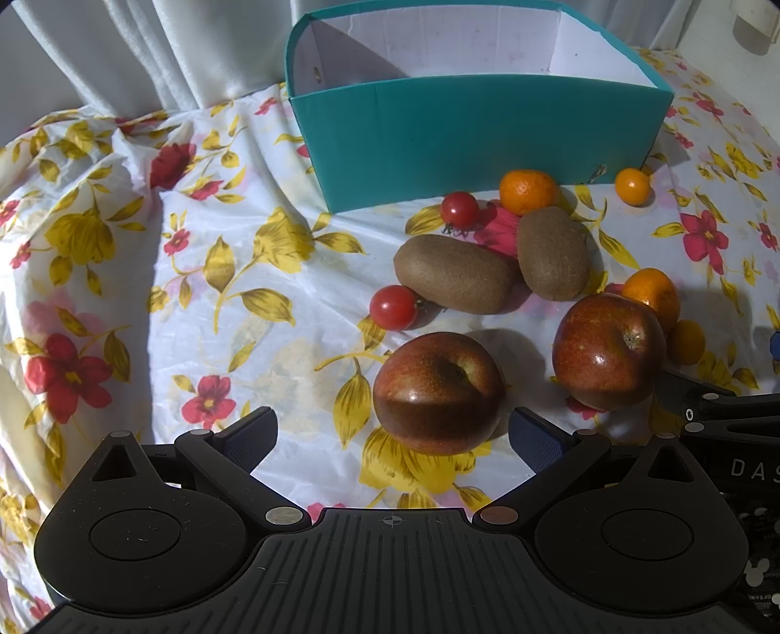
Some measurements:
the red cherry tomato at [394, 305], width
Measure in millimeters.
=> 28 millimeters
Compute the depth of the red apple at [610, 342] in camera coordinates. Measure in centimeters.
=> 16.0 centimeters
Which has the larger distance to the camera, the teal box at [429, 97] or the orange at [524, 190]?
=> the orange
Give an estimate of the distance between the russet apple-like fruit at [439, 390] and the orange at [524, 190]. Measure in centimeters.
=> 15.7 centimeters
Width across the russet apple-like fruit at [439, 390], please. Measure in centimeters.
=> 6.2 centimeters
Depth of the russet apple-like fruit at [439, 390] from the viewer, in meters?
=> 0.160 meters
